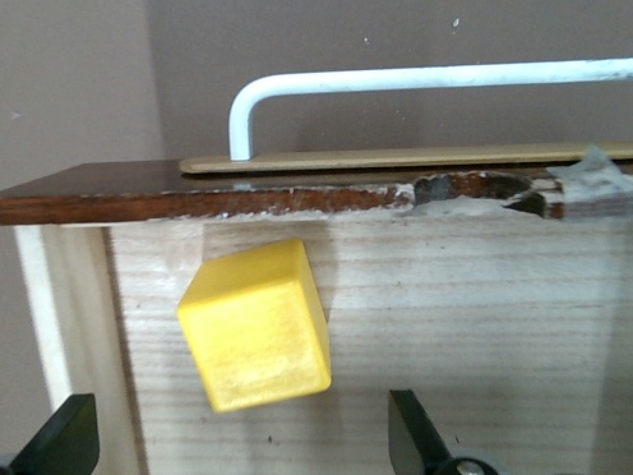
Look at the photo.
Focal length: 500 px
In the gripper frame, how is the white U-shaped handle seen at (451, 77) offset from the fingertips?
0.072 m right / 0.108 m up / 0.020 m forward
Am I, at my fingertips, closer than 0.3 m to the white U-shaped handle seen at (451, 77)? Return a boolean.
true
